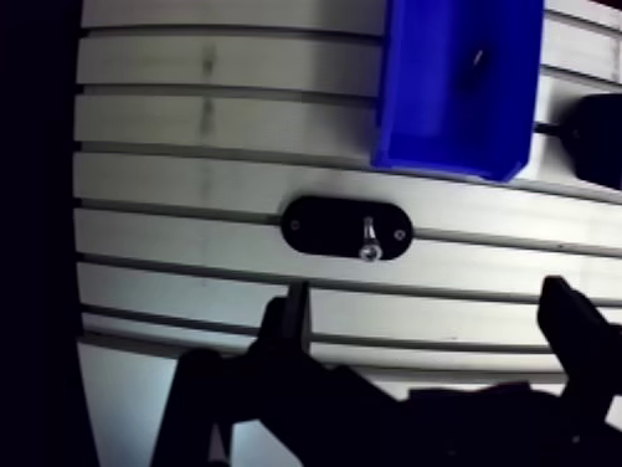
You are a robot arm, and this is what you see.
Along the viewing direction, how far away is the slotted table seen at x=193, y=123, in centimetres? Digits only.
36.1
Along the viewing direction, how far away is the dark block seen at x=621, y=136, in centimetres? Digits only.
30.6
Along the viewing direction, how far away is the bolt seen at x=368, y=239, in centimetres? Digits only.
34.2
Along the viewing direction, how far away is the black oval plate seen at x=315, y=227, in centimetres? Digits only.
37.2
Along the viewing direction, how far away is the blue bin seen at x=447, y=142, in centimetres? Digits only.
36.3
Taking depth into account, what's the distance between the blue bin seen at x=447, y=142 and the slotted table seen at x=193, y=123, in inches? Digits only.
8.0
